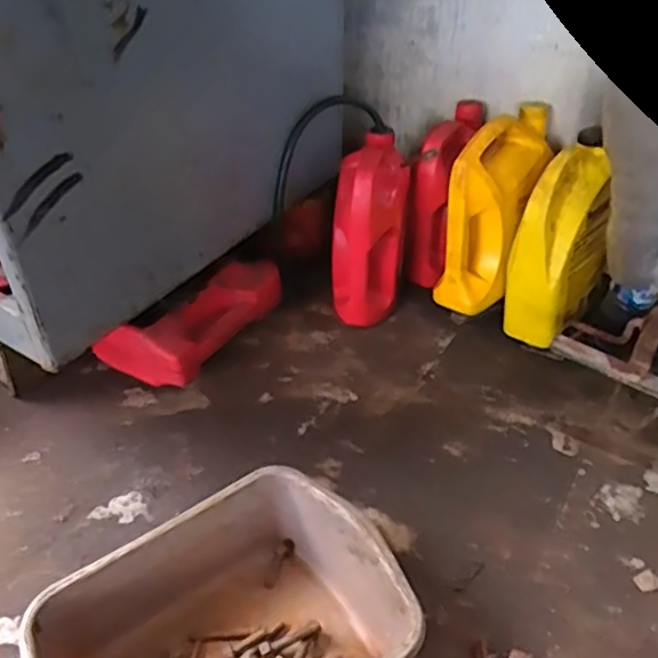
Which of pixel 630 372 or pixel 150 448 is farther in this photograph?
pixel 150 448

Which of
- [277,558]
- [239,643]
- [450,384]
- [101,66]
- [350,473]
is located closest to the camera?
[101,66]

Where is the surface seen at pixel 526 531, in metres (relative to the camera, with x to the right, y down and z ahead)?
(0.245, 0.252, 0.830)

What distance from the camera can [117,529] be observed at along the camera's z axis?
0.829 meters

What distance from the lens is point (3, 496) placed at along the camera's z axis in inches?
33.22

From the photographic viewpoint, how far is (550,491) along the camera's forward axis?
866mm

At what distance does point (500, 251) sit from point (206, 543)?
60.3cm

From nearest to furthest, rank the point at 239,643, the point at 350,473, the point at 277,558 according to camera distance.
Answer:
the point at 239,643 < the point at 277,558 < the point at 350,473

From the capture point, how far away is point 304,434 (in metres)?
0.932

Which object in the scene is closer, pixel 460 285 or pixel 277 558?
pixel 277 558

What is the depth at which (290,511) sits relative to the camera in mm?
753

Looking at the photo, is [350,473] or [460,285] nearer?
[350,473]

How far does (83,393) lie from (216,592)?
381 millimetres

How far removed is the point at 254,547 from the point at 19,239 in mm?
424

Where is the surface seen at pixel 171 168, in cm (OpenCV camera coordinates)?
(-18.9, -19.4, 80.5)

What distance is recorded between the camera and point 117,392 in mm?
986

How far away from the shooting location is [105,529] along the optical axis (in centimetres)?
82.7

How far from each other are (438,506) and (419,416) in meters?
0.144

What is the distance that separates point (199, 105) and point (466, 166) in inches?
14.62

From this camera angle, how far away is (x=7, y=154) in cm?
59.8

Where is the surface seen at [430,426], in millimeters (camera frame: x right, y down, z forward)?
(142, 138, 940)

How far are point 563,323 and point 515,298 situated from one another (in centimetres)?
9.1

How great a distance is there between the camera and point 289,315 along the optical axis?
1.116m
